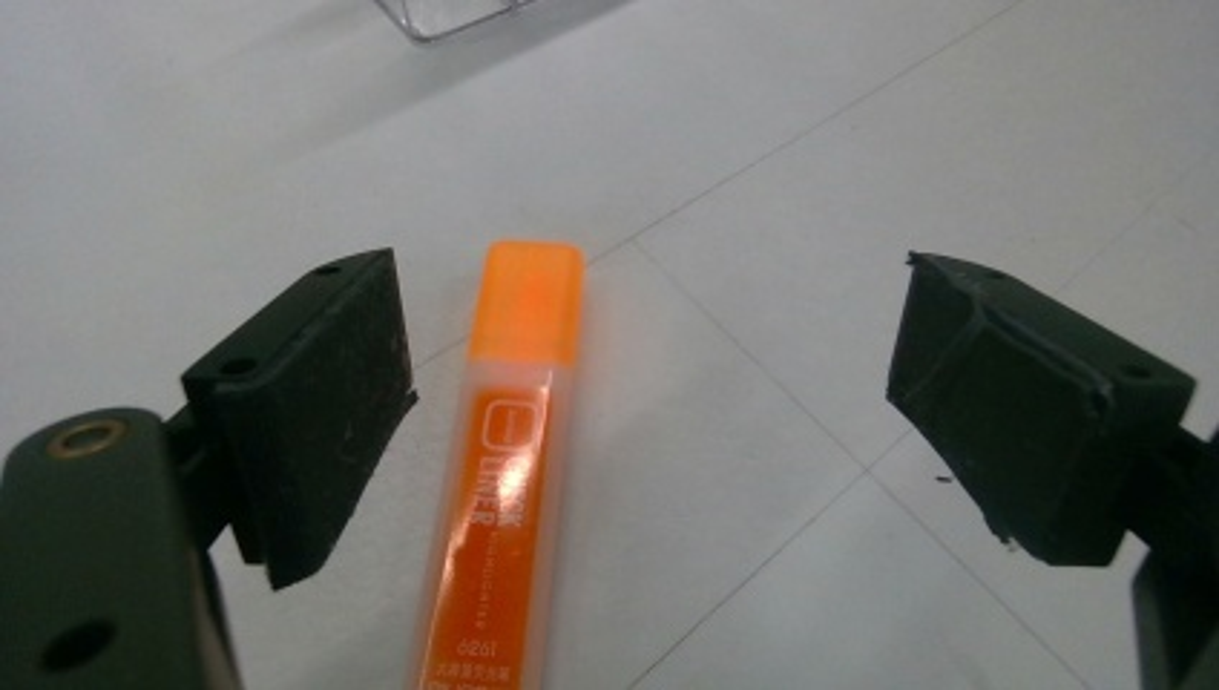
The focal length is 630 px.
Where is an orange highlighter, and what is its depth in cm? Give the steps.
Pixel: (490, 579)
Opposite edges: (450, 460), (557, 478)
Span in the image = sqrt((557 - 450)^2 + (478 - 460)^2) = 109 px
Actual span ≈ 2.3 cm
Distance from the camera = focal length * actual span / span in the image = 630 * 2.3 / 109 = 13.3 cm
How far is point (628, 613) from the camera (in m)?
0.135
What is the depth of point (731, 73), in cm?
22.8
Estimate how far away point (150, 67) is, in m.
0.223
